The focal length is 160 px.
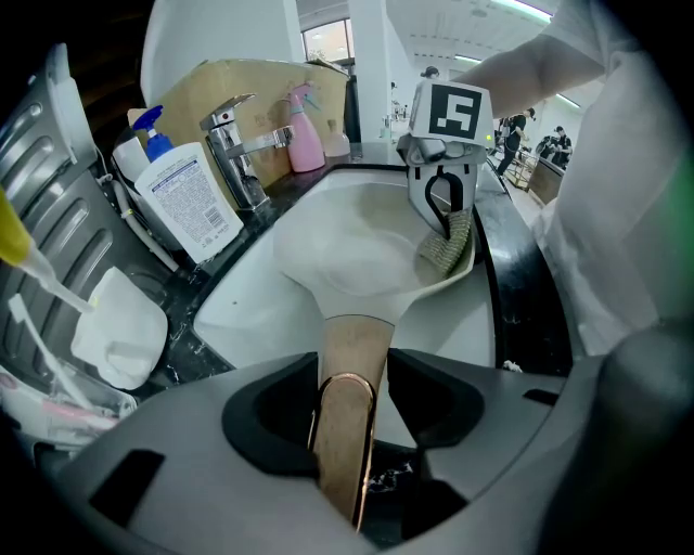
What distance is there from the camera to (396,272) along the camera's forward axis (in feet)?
0.902

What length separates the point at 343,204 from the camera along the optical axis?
318mm

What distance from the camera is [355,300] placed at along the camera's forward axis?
0.137m

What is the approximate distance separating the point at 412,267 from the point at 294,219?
218mm

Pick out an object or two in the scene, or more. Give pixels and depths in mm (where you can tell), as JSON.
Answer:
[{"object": "pink spray bottle", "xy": [300, 131], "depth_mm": 294}, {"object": "white pump bottle", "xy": [183, 194]}, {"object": "chrome tap", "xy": [244, 146], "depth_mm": 166}, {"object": "scrubber", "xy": [442, 244], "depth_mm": 219}]

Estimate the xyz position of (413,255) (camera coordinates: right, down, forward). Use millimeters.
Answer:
(121, -36, 292)

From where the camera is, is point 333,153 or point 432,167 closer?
point 432,167

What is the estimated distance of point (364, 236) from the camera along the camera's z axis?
12.95 inches

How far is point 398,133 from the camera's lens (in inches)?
35.54

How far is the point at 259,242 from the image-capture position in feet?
0.756

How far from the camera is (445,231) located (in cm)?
21.1

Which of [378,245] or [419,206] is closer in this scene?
[419,206]

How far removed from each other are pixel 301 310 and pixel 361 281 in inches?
5.03

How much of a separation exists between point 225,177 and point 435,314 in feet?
1.165

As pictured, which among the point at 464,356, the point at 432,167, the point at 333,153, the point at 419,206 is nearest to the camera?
the point at 464,356

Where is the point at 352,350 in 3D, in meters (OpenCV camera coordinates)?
(0.003, 0.049, 0.101)

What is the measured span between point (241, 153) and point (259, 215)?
0.336 ft

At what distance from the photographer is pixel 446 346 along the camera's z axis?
115 millimetres
